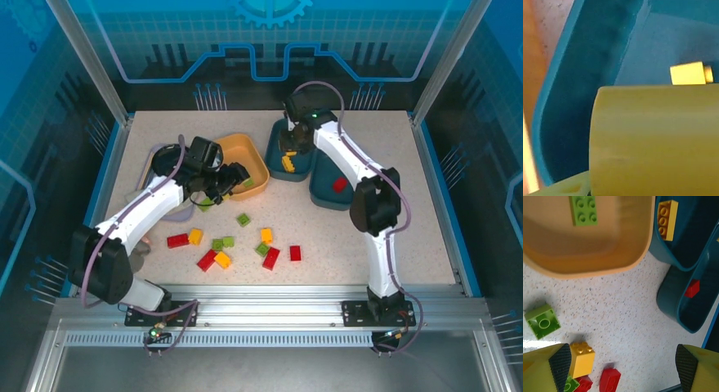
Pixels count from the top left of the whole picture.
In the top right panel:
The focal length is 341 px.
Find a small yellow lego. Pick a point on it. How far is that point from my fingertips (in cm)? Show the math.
Where the fingertips would meet: at (669, 191), depth: about 9.3 cm
Small yellow lego: at (691, 74), depth: about 19.9 cm
Ahead = object depth - fingertip depth = 19.9 - 9.3 = 10.6 cm
Right of the fingertips: about 1.4 cm
Down from the fingertips: about -2.9 cm
Straight-line distance = sqrt(ahead^2 + right^2 + down^2) = sqrt(10.6^2 + 1.4^2 + (-2.9)^2) = 11.1 cm
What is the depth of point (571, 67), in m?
0.184
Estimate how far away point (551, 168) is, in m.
0.176
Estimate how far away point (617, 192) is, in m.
0.068
